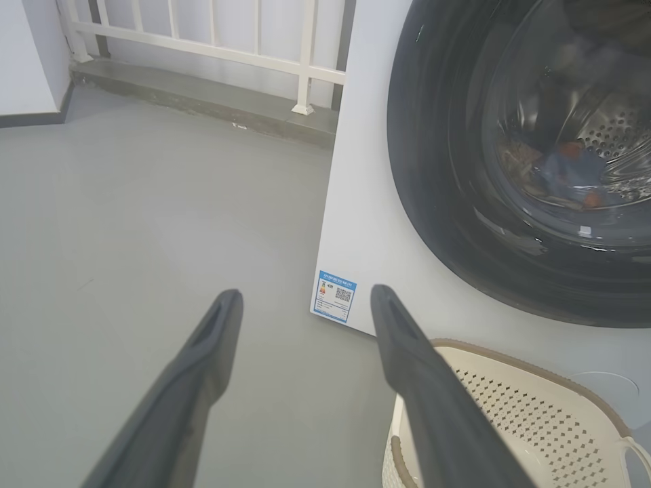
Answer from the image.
Now determine: the spot at pixel (0, 293) or the spot at pixel (500, 118), which is farther from the camera?
=> The spot at pixel (0, 293).
Now determine: the door at (445, 224) or the spot at pixel (275, 51), which is farther from the camera?
=> The spot at pixel (275, 51).
Now determine: the spot at pixel (560, 411) or the spot at pixel (103, 310), which is farther from the camera?
=> The spot at pixel (103, 310).
